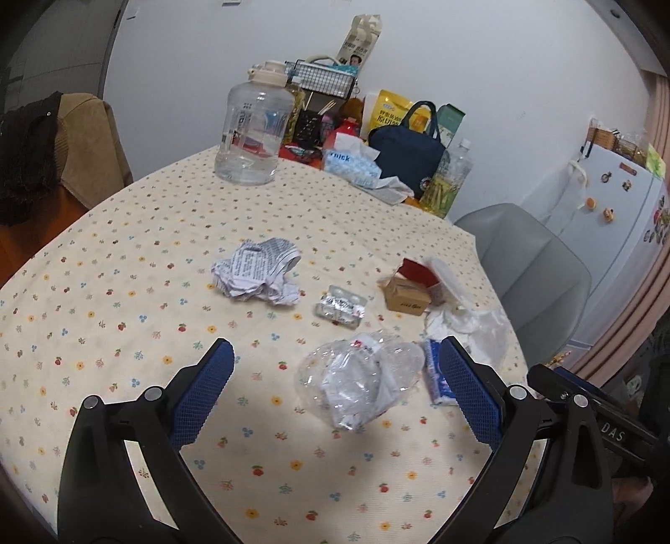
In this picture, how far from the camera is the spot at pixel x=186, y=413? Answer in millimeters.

63 mm

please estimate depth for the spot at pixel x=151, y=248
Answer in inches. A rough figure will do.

9 in

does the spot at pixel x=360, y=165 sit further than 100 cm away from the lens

nope

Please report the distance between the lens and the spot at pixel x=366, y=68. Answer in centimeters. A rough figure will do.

77 cm

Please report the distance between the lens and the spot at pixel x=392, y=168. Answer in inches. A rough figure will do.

26 in

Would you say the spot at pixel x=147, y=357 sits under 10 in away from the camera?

yep

